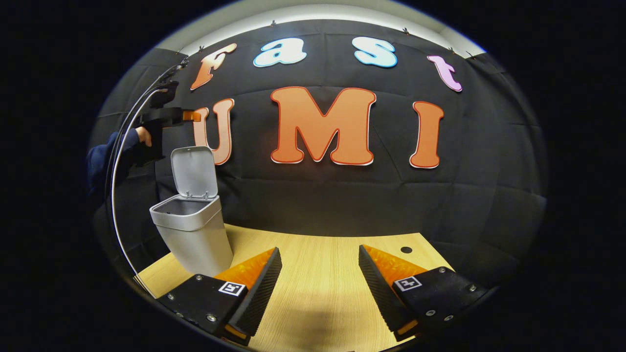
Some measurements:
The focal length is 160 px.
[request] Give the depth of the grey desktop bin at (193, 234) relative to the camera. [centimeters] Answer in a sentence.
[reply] Relative to the camera, the grey desktop bin at (193, 234) sits at a depth of 29 centimetres.
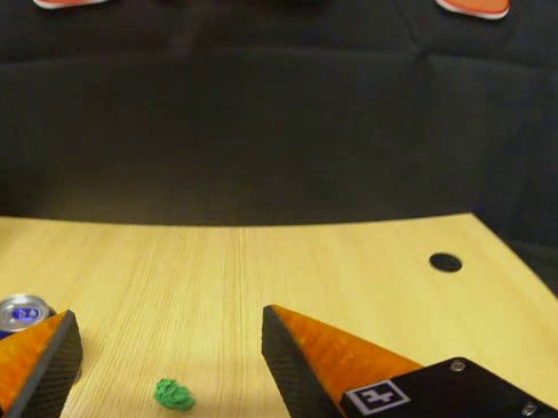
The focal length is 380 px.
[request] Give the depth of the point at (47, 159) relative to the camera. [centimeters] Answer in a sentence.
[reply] Relative to the camera, the point at (47, 159) sits at a depth of 46 centimetres.
